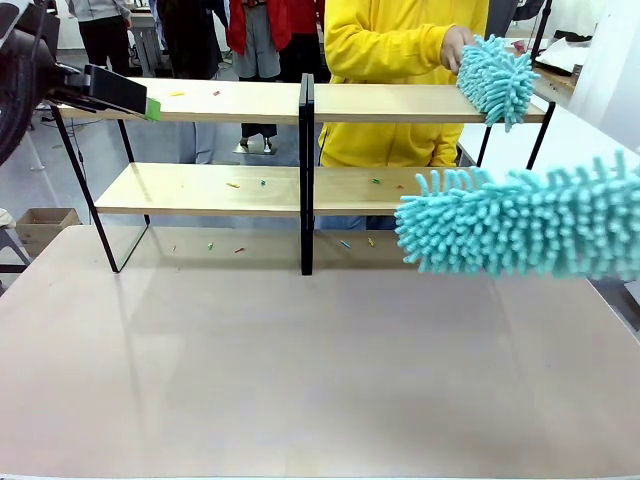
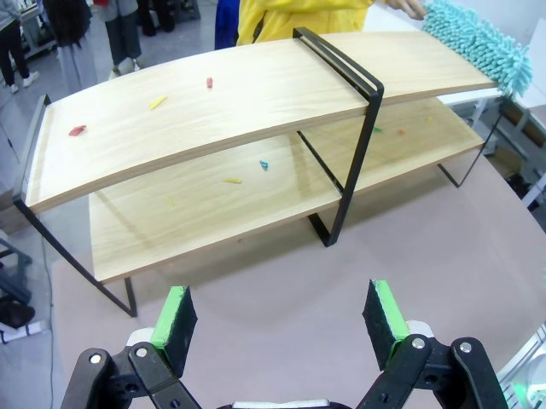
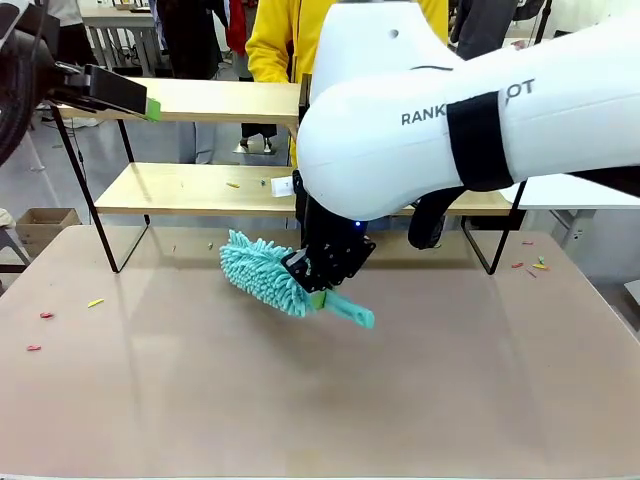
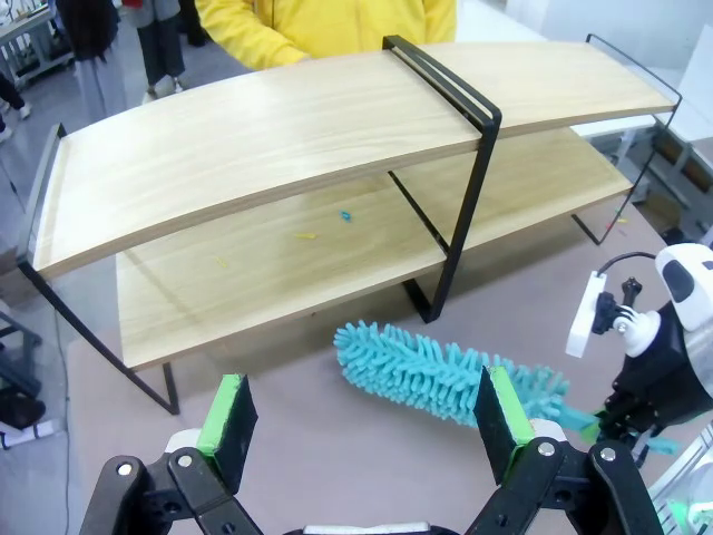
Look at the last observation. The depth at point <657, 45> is 153.3 cm.
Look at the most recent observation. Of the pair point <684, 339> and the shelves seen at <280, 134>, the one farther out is the shelves seen at <280, 134>.
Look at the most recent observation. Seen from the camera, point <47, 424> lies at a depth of 124.3 cm.
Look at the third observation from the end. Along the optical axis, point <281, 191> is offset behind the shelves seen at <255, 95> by 14.8 cm.
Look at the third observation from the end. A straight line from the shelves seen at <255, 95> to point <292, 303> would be 37.0 cm long.
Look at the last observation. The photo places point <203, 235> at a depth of 50.6 cm.
